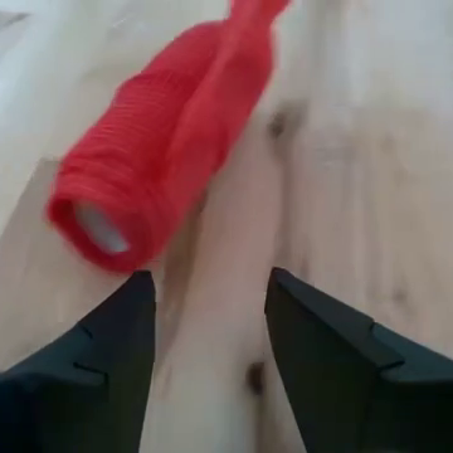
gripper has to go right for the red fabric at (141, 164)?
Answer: no
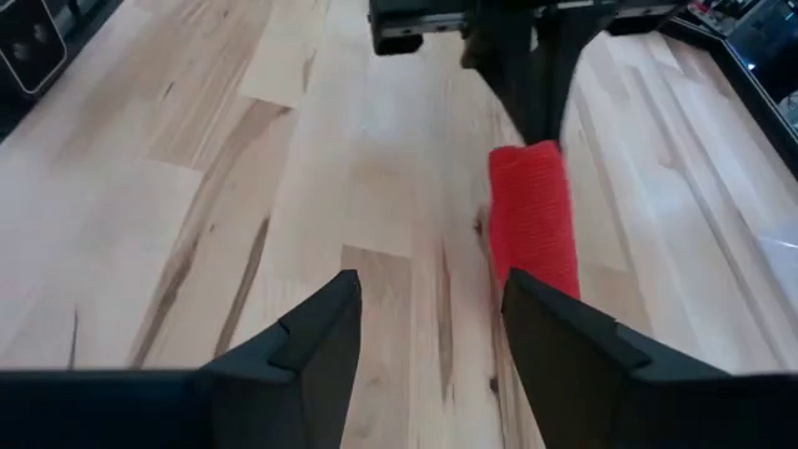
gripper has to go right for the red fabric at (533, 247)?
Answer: yes
